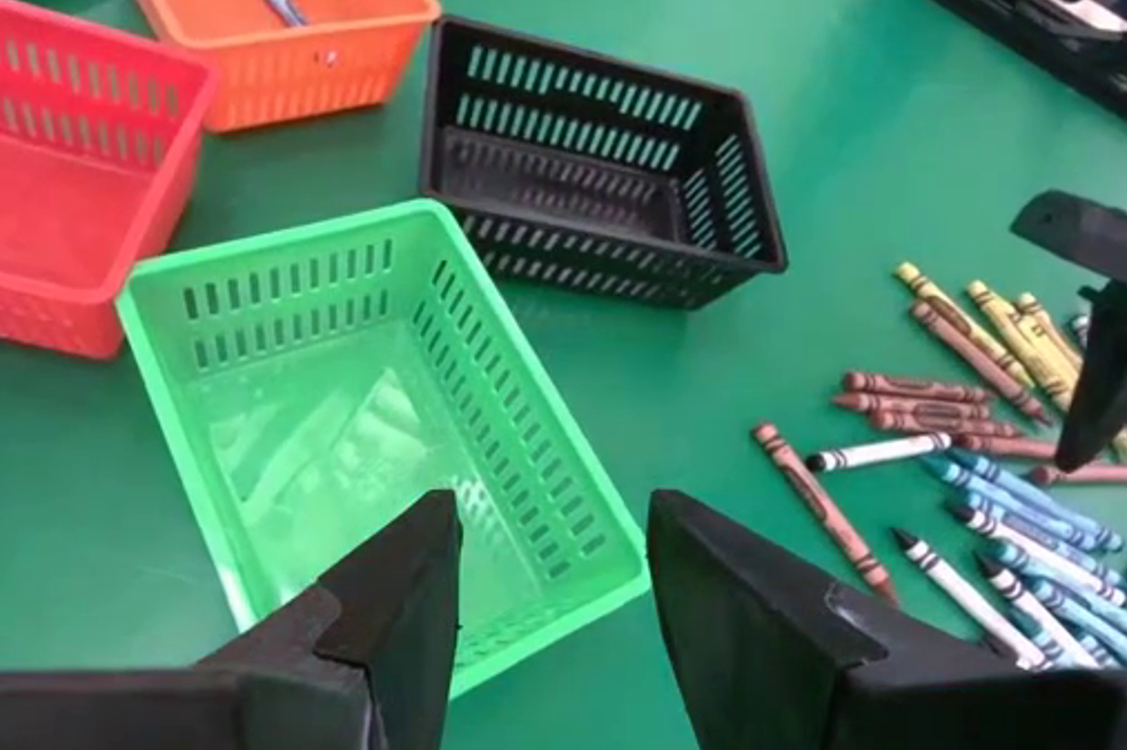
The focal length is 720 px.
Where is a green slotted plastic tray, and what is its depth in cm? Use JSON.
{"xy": [370, 417], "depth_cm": 27.3}
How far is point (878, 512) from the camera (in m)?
0.32
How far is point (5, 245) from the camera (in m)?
0.26
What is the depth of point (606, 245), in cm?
29.0
